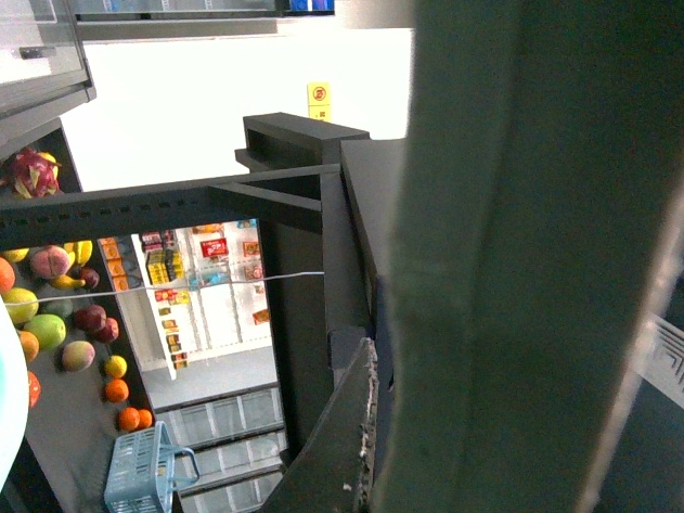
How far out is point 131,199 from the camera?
1.911 ft

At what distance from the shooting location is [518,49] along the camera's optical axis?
0.262 ft

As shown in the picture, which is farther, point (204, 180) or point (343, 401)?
point (204, 180)

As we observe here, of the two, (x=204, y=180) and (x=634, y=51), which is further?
(x=204, y=180)

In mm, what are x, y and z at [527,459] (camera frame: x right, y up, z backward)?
(41, -44, -93)

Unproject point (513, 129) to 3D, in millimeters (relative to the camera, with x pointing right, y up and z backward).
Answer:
(33, 25, -84)

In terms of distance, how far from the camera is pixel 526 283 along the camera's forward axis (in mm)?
89

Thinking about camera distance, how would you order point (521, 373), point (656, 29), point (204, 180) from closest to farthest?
1. point (656, 29)
2. point (521, 373)
3. point (204, 180)

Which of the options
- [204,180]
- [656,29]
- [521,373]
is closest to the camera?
[656,29]

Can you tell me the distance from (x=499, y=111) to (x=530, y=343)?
0.048 m

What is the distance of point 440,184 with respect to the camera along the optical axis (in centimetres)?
9.4

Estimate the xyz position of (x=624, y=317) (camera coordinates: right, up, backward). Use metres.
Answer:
(0.056, -0.012, -0.085)

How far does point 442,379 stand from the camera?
0.322ft

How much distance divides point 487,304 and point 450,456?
36 millimetres

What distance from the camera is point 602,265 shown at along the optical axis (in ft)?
0.276

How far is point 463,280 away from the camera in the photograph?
0.310ft

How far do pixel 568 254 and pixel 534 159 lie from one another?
0.020 m

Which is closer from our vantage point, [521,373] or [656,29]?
[656,29]

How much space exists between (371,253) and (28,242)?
0.531 m

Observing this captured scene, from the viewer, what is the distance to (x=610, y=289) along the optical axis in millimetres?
85

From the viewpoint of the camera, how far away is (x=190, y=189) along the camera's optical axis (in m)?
0.597
